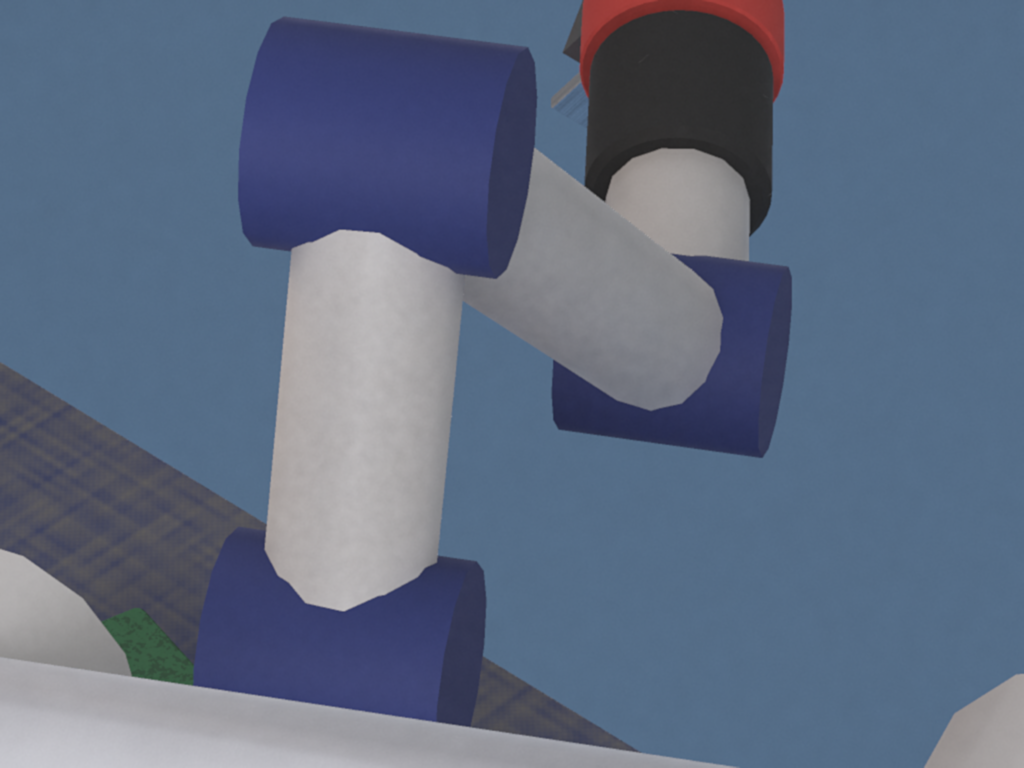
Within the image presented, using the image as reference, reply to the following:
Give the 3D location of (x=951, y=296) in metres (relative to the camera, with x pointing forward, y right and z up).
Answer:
(3.227, 0.302, 0.060)

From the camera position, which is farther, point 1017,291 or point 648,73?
point 1017,291

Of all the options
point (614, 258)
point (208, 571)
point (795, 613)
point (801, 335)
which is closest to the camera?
point (614, 258)

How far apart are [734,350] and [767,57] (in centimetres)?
15.3

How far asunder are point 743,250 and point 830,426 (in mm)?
1556

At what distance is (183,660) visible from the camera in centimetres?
154.1

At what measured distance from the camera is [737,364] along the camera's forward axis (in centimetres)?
151.1

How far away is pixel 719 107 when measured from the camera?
1.583 meters

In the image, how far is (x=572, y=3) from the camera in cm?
351.5

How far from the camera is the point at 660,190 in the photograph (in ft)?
5.129

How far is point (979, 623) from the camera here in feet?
9.700

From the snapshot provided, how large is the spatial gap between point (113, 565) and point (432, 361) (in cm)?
37.3

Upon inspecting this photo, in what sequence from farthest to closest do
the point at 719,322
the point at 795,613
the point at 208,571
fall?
the point at 795,613 > the point at 208,571 > the point at 719,322

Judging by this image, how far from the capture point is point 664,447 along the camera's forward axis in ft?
10.157

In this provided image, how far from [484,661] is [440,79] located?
1.229 feet

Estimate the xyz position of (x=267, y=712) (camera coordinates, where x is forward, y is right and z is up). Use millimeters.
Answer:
(988, -51, -69)

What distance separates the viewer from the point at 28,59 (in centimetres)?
345.5

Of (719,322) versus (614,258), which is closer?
(614,258)

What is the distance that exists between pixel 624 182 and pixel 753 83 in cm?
6.3

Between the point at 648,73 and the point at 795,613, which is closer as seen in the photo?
the point at 648,73

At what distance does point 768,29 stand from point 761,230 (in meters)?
1.667

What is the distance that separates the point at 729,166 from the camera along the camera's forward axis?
5.187 ft

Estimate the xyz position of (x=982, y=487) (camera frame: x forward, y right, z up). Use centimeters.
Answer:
(306.3, 30.7, -6.8)
